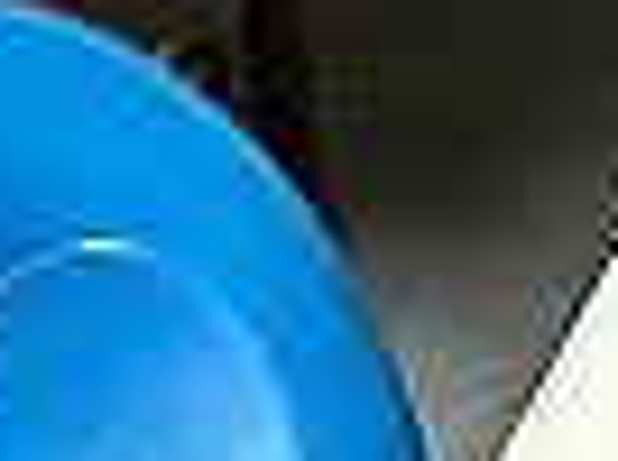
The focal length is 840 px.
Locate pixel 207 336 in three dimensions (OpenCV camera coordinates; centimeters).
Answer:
(-2.1, 2.2, 17.3)

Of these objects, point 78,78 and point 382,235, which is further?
point 382,235

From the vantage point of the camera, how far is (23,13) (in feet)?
0.425

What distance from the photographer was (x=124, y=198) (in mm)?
164

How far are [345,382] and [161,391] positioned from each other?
5.7 centimetres

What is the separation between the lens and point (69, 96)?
0.142m

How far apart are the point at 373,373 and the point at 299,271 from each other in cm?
2.0

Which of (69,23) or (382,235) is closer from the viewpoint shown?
(69,23)

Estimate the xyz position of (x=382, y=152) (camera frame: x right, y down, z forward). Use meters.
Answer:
(0.034, -0.037, 0.393)

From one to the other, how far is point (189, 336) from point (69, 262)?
0.033m

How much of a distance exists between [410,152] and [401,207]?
2.6 cm

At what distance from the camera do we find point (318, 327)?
5.38 inches

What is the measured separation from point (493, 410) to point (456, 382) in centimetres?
2.0

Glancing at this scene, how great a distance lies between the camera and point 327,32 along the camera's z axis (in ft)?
1.301

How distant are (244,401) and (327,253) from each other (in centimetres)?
6.1

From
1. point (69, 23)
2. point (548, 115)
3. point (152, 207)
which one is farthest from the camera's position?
point (548, 115)

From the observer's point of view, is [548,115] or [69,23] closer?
[69,23]

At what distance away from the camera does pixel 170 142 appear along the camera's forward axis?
0.453 feet

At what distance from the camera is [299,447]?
16.9 cm

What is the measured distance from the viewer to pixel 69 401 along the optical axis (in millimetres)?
181

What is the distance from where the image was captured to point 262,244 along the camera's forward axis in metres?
0.139

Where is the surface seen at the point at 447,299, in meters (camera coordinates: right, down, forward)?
(0.063, 0.032, 0.390)

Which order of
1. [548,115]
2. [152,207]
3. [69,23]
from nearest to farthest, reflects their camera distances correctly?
[69,23] < [152,207] < [548,115]
